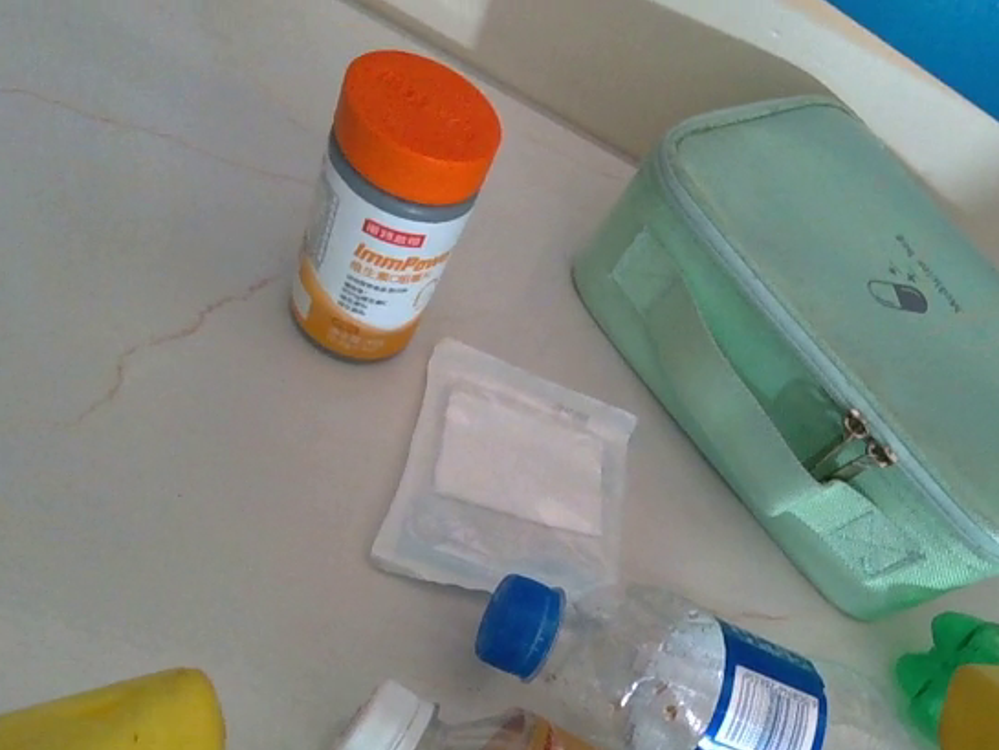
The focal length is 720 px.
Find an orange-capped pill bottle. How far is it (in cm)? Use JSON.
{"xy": [417, 131], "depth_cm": 21.8}
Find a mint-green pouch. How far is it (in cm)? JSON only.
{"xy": [899, 415], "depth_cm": 29.5}
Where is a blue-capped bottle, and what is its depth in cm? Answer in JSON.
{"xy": [682, 694], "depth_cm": 22.2}
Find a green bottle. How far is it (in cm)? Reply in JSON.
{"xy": [963, 639], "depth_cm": 31.5}
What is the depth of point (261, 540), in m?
0.242
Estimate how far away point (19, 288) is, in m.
0.248
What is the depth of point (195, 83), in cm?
33.4
